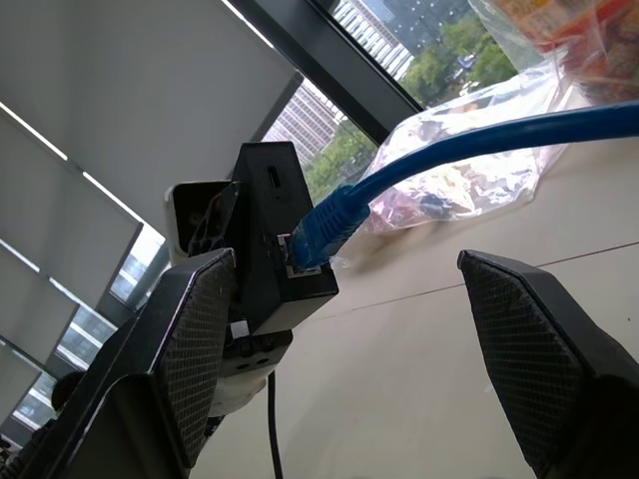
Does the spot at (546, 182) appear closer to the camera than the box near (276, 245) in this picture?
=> No.
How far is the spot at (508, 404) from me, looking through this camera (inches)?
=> 3.1 inches.
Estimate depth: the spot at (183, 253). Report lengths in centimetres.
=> 19.5 centimetres.
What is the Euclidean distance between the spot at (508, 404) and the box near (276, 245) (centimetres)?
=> 7.5 centimetres.
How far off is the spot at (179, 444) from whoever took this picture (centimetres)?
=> 6.5 centimetres.
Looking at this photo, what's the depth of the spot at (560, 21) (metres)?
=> 0.295 metres.
